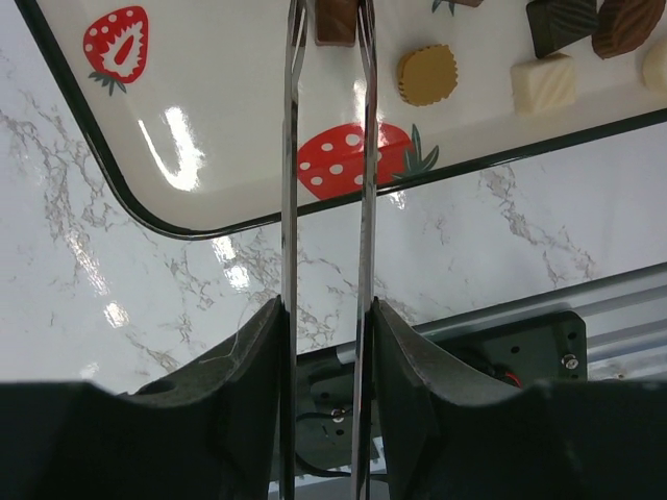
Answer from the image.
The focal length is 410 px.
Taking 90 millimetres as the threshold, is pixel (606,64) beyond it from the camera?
Yes.

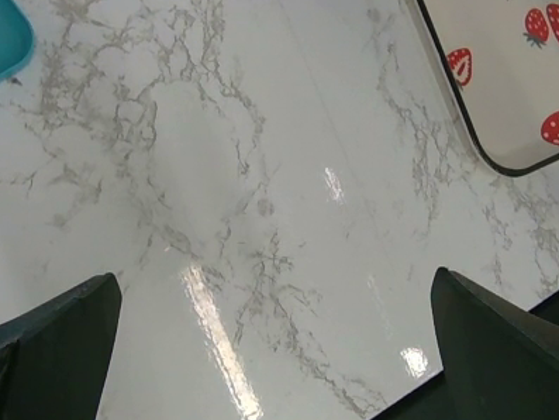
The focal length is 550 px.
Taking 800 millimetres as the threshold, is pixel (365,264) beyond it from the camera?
No.

